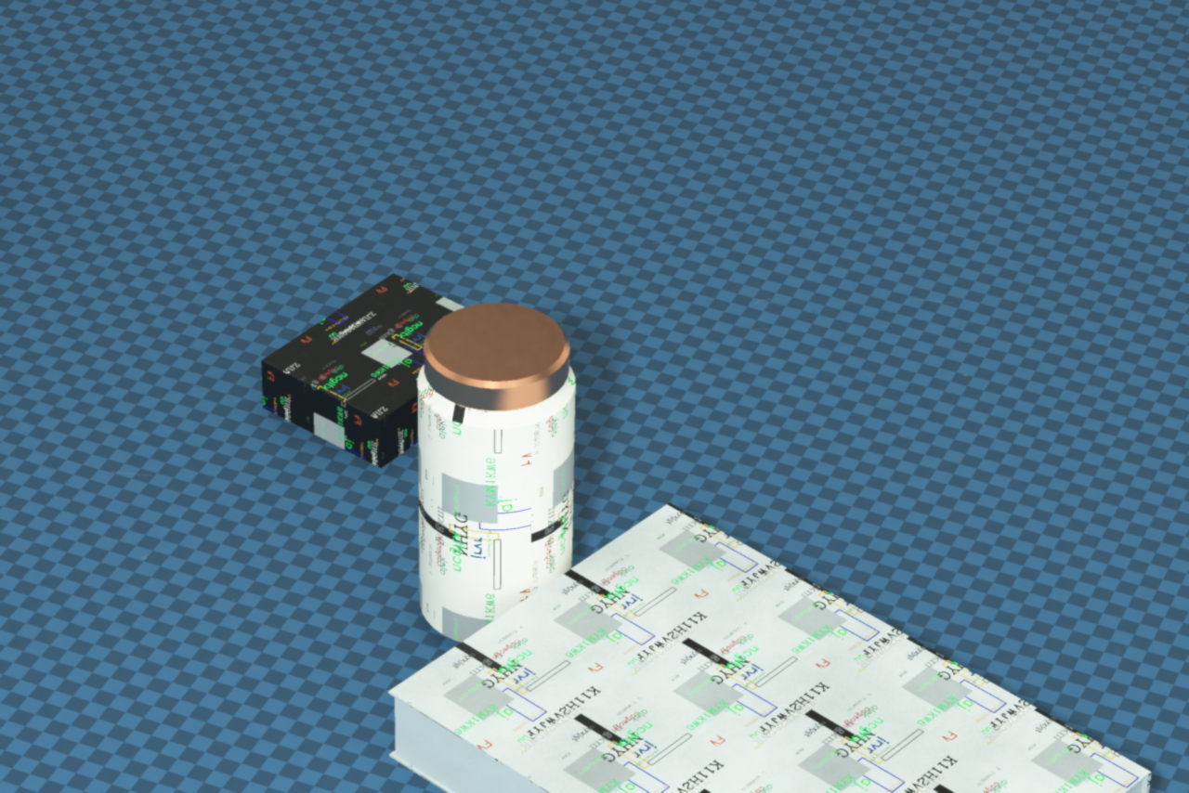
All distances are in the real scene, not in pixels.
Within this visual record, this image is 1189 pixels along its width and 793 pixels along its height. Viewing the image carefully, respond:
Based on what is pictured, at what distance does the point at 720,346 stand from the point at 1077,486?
18.5 cm

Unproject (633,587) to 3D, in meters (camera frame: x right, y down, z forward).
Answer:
(0.016, 0.079, 1.653)

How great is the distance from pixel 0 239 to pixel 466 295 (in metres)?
0.23

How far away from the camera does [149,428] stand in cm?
179.2

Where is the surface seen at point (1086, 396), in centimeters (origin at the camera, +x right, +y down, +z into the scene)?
(22.4, 0.0, 182.6)

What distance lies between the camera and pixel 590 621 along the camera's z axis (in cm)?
163.5

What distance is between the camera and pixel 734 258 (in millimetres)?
1910

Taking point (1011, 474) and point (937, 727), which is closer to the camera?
point (937, 727)

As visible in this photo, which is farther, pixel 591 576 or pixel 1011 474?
pixel 1011 474

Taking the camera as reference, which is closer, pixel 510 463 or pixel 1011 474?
pixel 510 463

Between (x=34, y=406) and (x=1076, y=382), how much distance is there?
0.47m

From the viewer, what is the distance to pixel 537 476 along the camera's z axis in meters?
1.62

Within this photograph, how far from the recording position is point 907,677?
1.61 meters

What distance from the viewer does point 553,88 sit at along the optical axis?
2031mm

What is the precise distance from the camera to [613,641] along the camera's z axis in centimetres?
162.5

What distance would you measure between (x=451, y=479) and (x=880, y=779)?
0.697 feet

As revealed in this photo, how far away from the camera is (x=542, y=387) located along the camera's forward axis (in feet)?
5.24
